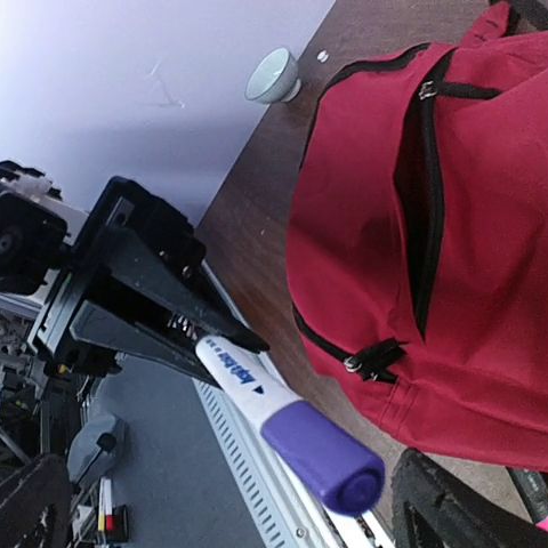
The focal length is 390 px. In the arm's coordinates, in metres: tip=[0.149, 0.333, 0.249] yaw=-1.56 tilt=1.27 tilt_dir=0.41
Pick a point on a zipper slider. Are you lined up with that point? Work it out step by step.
Zipper slider: pixel (428, 90)
Where the gripper would land if lowered straight down: (493, 467)
Error right in the image ≈ 0.091 m (as if seen from straight overhead; perspective puts the point's pixel left of the landing spot)
Error up in the image ≈ 0.205 m
Image right, in the arm's axes = (cos(yaw), sin(yaw)) = (cos(-1.56), sin(-1.56)) = (0.011, -1.000)
Image up, in the arm's axes = (-sin(yaw), cos(yaw)) = (1.000, 0.011)
Move = error right × image right + error up × image up = 0.091 × (0.011, -1.000) + 0.205 × (1.000, 0.011) = (0.206, -0.089) m
New position = tip + move = (0.149, 0.333) + (0.206, -0.089) = (0.355, 0.244) m
Distance to move = √(0.206² + (-0.089)²) = 0.224 m
Lined up (within 0.02 m)? 0.224 ≥ 0.02, so no
